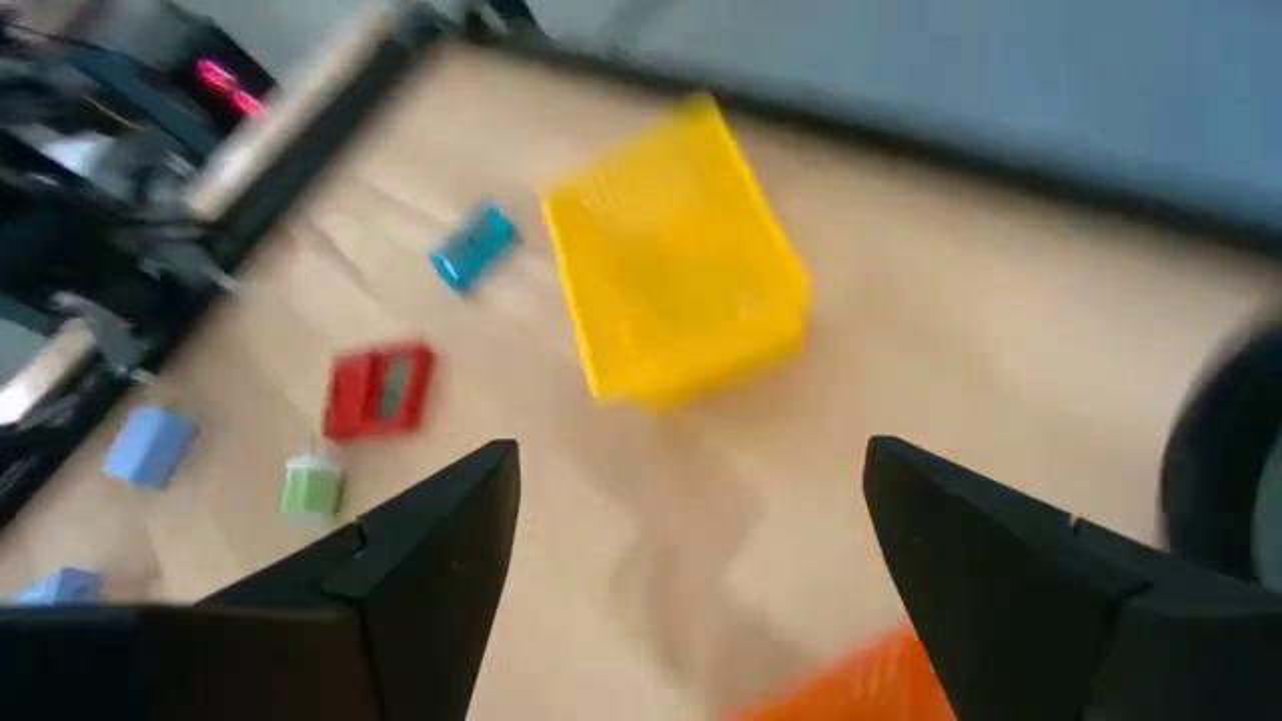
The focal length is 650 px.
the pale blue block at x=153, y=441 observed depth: 48 cm
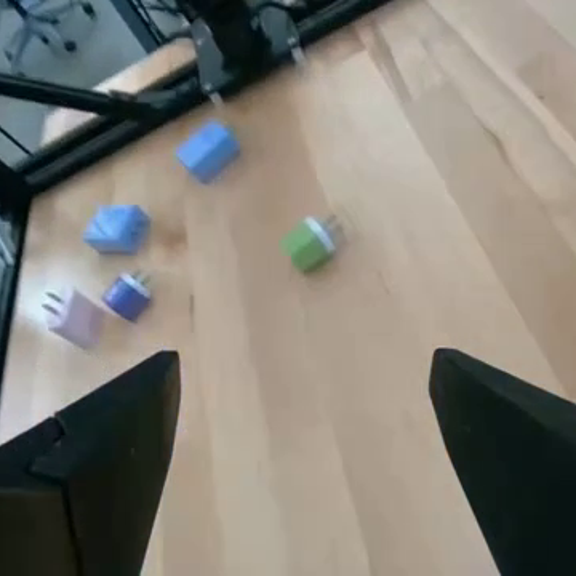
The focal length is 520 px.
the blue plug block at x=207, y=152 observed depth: 53 cm
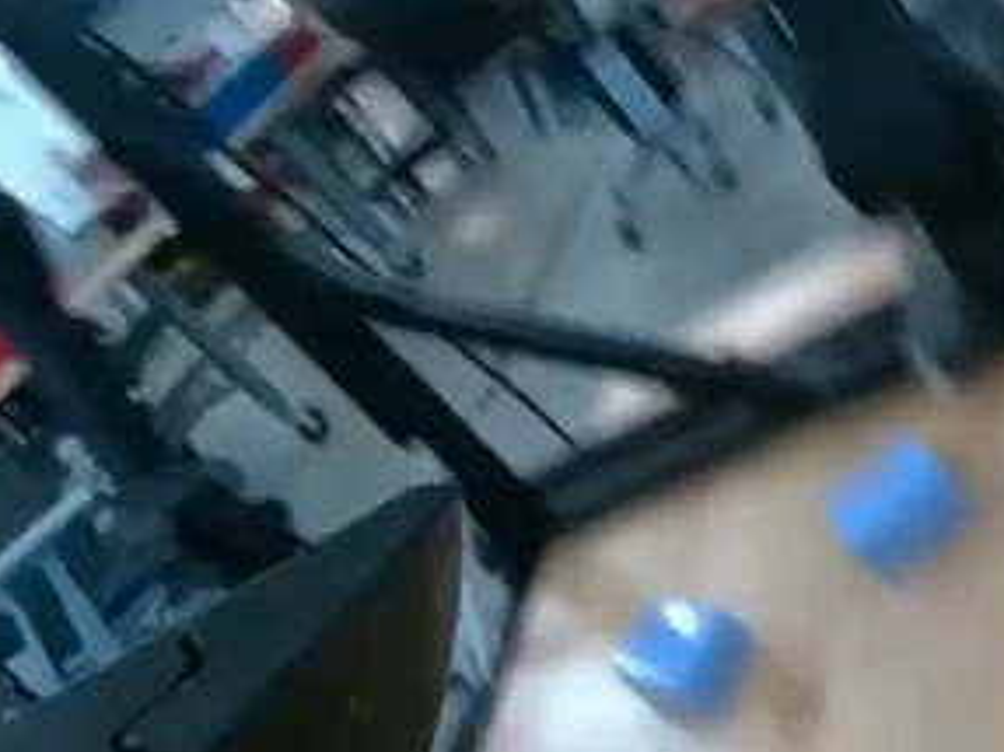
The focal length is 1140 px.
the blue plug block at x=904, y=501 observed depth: 52 cm
